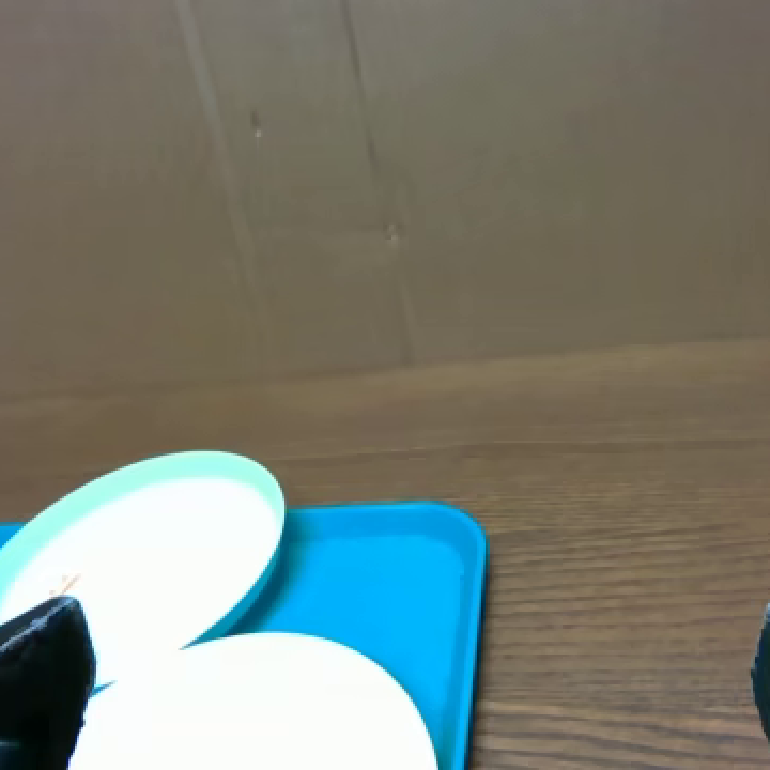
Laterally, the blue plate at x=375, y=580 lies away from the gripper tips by 3 centimetres left.
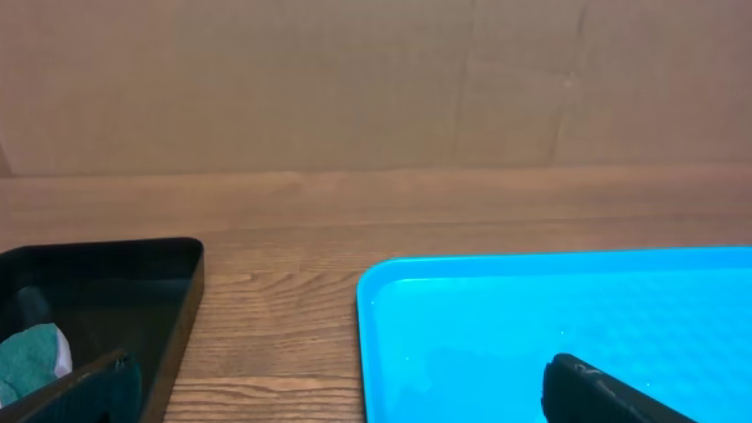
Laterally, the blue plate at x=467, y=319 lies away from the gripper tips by 10 centimetres right.
